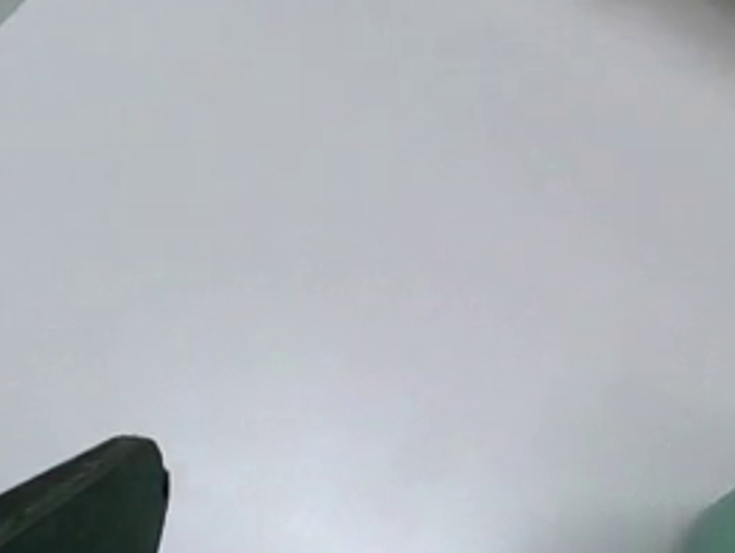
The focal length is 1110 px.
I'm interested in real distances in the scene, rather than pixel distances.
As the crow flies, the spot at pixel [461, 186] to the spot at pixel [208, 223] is 13.2 centimetres.
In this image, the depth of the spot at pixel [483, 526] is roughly 50.8 centimetres.
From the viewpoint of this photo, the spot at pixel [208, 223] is 54.4 centimetres away.
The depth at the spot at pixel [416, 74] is 60.5 centimetres.
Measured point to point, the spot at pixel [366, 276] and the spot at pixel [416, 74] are 12.6 centimetres apart.
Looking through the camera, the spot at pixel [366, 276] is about 54.9 centimetres away.
